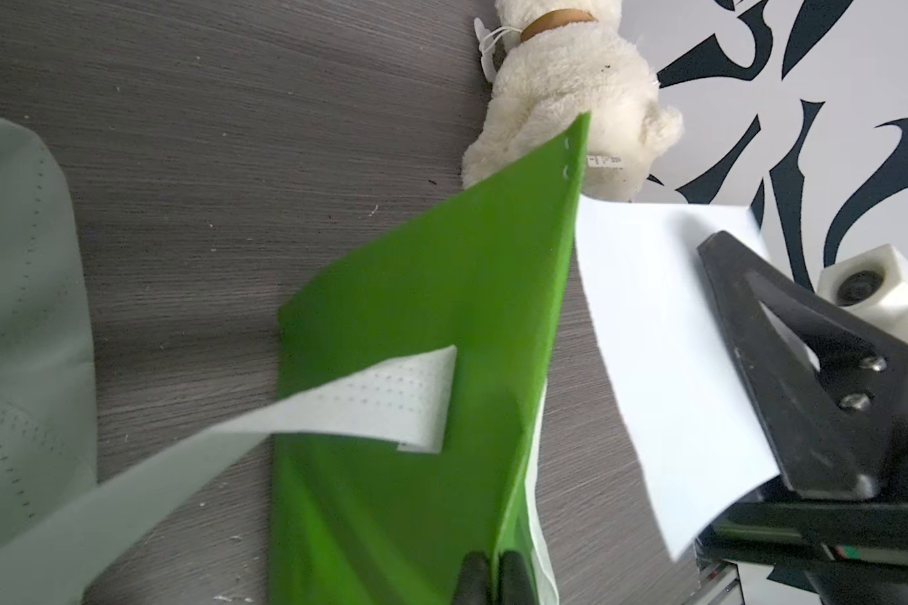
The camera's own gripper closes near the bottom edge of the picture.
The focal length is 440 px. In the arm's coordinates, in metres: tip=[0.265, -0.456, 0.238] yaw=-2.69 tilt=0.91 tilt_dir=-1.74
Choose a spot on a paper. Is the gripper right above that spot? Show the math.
Paper: pixel (684, 406)
Where the gripper would land: (270, 488)
Offset right in the image ≈ 0.054 m
Offset up in the image ≈ 0.036 m
Image right, in the arm's axes = (cos(yaw), sin(yaw)) = (cos(-2.69), sin(-2.69)) = (-0.900, -0.436)
Image up, in the arm's axes = (-sin(yaw), cos(yaw)) = (0.436, -0.900)
Move = offset right × image right + offset up × image up = 0.054 × (-0.900, -0.436) + 0.036 × (0.436, -0.900) = (-0.033, -0.056) m
New position = tip + move = (0.265, -0.456) + (-0.033, -0.056) = (0.232, -0.512) m
Distance to move = √((-0.033)² + (-0.056)²) = 0.065 m
Lined up (within 0.02 m)? 0.065 ≥ 0.02, so no
